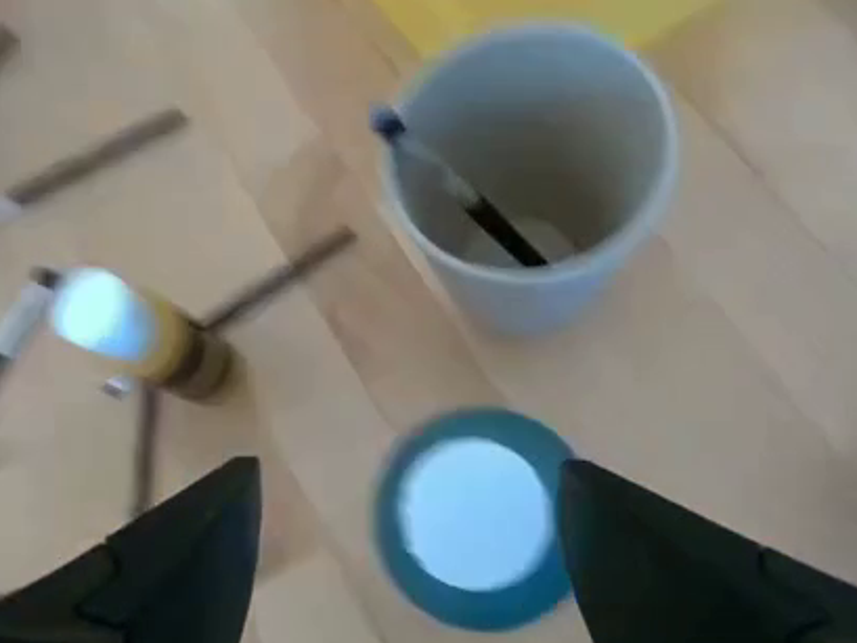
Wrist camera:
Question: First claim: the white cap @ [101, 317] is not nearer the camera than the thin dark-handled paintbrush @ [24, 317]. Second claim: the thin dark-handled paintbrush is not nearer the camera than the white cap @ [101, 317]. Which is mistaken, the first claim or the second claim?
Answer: The first claim.

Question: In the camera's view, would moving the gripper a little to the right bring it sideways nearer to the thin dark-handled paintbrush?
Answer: No.

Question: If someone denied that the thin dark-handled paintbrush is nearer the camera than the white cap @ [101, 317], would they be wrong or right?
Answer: Right.

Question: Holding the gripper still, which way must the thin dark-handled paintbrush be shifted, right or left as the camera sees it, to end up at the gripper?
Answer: Right.

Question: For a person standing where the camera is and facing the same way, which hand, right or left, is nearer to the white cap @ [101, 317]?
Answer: Left.

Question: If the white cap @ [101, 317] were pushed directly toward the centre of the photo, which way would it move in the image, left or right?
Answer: Right.

